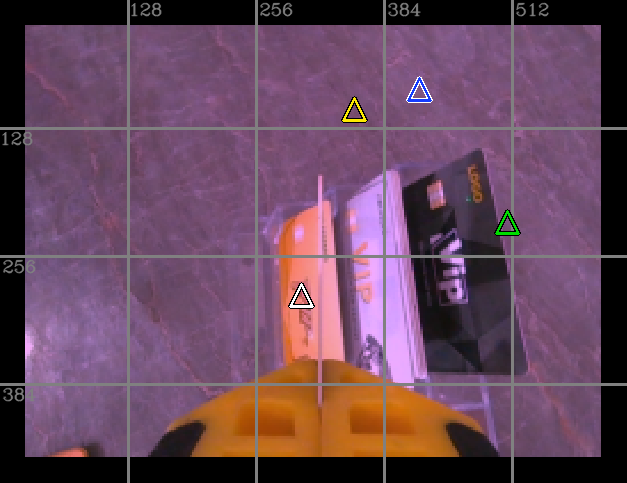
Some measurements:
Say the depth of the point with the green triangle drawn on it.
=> 10.8 inches
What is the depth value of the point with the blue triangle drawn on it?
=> 11.6 inches
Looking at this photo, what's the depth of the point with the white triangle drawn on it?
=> 7.6 inches
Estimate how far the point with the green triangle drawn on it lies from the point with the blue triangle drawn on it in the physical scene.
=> 4.7 inches
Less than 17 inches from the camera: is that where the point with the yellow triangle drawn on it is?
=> Yes
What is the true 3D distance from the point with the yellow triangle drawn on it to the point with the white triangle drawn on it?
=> 6.2 inches
